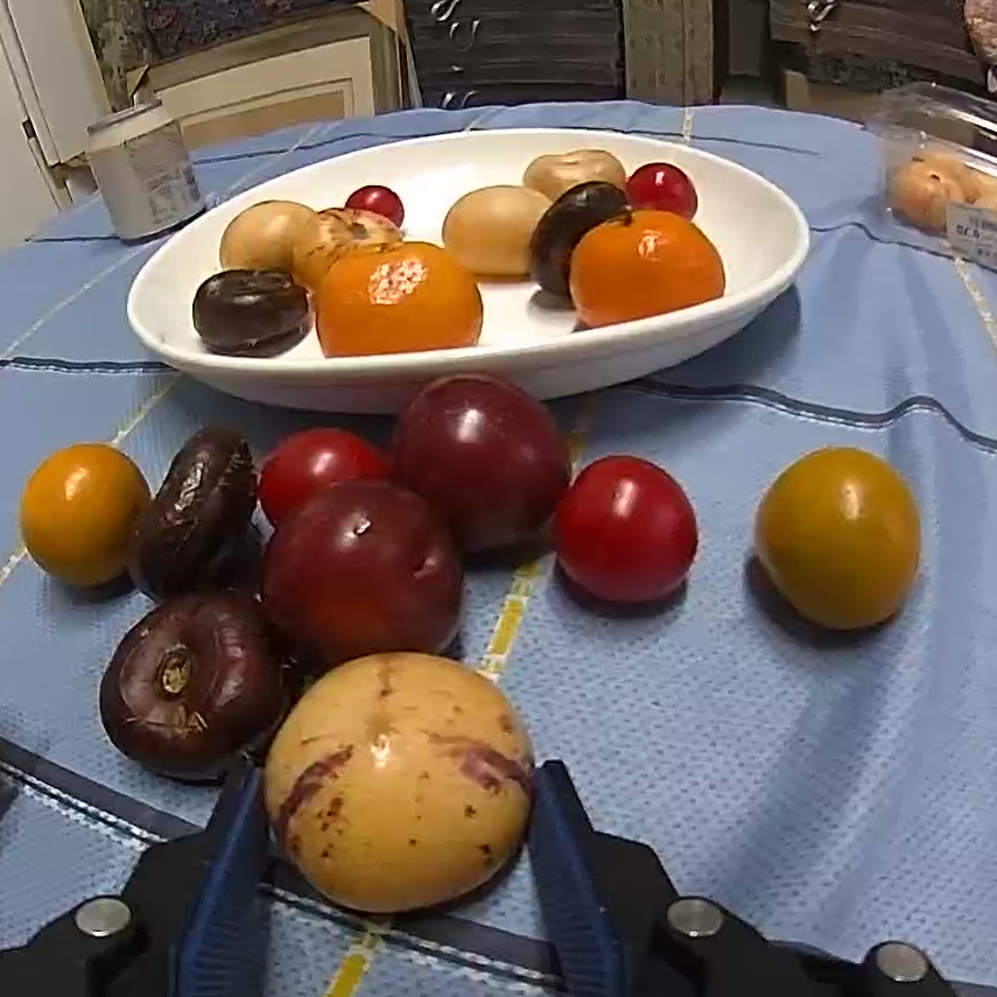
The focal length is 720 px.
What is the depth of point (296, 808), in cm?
10.7
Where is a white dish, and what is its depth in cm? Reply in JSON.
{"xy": [378, 381], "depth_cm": 16.7}
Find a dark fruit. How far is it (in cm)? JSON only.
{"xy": [481, 449], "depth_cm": 14.5}
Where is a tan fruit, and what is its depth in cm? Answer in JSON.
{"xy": [397, 771], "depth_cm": 10.2}
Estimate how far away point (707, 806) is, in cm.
12.0
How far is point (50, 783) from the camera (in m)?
0.152
